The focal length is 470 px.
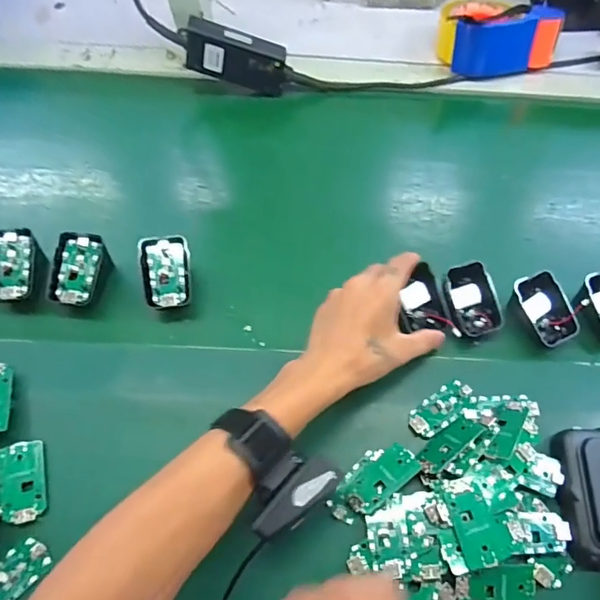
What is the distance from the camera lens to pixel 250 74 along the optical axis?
2.124ft

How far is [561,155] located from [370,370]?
536mm

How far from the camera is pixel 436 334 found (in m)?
0.419

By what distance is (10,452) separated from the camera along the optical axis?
0.403 m

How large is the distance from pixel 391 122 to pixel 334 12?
19.6 centimetres

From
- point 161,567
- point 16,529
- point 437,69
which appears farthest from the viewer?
point 437,69

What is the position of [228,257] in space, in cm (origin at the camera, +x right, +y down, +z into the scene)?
(-9.0, -5.2, 67.9)

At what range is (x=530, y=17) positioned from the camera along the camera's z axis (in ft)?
2.023

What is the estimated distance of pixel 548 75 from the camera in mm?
658

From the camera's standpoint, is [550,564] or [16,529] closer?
[550,564]

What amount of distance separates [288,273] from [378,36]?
364 mm

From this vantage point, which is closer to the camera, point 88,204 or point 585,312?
point 585,312

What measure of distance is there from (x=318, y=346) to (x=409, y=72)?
466 millimetres

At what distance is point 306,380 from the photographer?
1.149ft

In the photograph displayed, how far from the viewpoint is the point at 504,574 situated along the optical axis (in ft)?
1.035

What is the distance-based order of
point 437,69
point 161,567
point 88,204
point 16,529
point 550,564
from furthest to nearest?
point 437,69 > point 88,204 > point 16,529 > point 550,564 > point 161,567

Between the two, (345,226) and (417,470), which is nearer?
(417,470)

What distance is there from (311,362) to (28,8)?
0.744 metres

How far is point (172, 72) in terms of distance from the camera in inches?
27.22

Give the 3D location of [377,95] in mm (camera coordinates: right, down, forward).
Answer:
(113, -274, 678)

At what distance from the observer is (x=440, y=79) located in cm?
66.9

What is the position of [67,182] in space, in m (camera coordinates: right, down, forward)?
(-0.250, -0.124, 0.594)

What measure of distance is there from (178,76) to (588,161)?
0.586m
